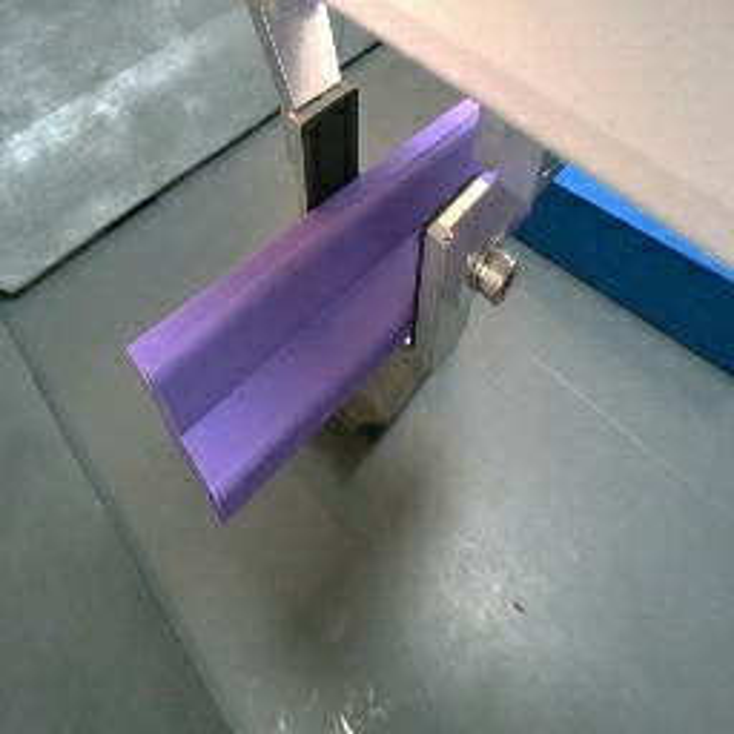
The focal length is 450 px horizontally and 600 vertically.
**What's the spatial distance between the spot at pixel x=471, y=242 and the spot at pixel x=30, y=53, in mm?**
422

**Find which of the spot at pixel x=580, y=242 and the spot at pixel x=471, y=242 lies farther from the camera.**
spot at pixel x=580, y=242

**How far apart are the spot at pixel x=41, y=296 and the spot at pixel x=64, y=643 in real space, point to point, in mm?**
240

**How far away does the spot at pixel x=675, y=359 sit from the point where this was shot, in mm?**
303

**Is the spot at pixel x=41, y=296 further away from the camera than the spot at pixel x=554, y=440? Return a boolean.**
True

